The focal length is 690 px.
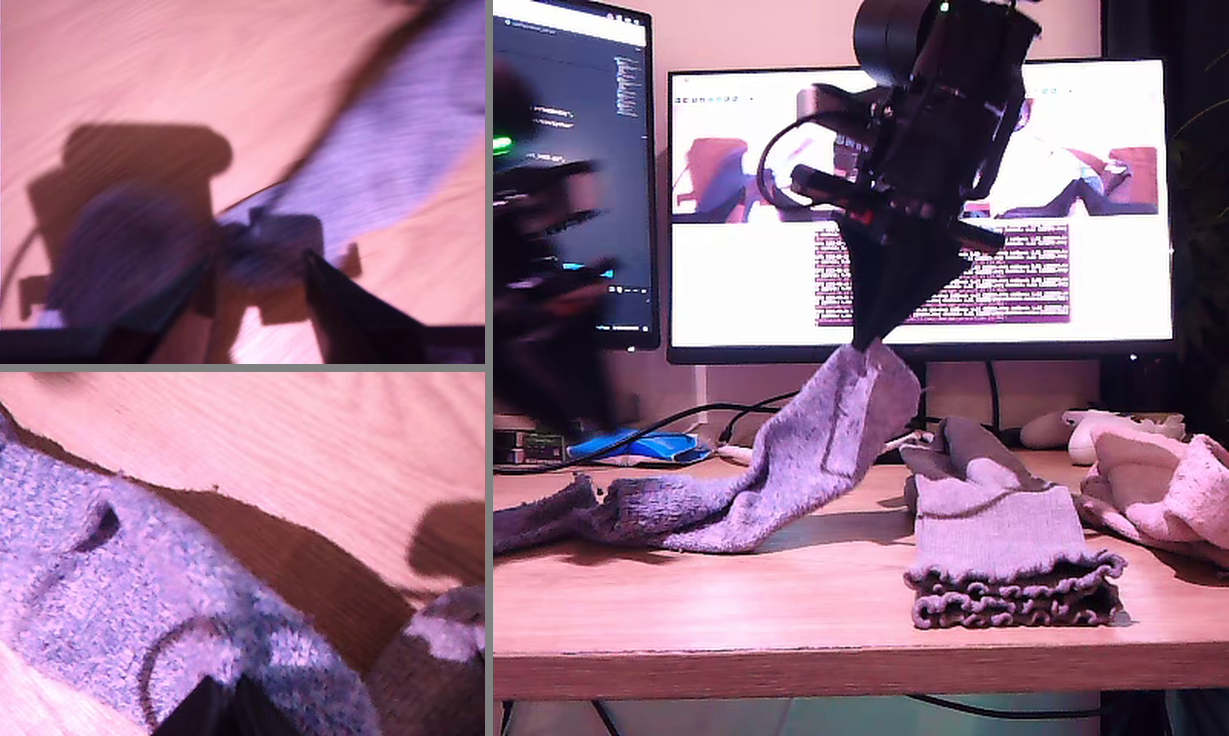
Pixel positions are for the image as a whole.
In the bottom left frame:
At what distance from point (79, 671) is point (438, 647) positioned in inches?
4.56

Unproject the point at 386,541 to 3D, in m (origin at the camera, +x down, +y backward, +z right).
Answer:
(-0.004, -0.244, 0.051)

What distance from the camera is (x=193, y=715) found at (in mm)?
111

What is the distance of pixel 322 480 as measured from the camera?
24.8 centimetres

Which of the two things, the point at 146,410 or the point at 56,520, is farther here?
the point at 146,410

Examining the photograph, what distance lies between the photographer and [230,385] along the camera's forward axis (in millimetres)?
253

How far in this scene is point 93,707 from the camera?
0.246m

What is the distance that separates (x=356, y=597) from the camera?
0.243 meters

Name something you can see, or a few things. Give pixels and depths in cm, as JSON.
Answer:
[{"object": "speckled blue-purple sock", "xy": [78, 558], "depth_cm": 22.7}]

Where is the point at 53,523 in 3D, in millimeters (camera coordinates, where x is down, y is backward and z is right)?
(-10, -226, -63)

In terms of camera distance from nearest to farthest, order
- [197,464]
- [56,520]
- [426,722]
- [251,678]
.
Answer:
[251,678]
[426,722]
[56,520]
[197,464]

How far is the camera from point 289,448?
0.249m

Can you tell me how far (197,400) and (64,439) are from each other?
0.169ft

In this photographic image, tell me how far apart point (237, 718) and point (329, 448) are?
0.153 metres

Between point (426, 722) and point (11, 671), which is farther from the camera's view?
point (11, 671)

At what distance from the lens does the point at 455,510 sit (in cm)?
24.4

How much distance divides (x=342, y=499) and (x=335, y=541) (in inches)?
0.61

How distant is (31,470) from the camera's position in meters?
0.229
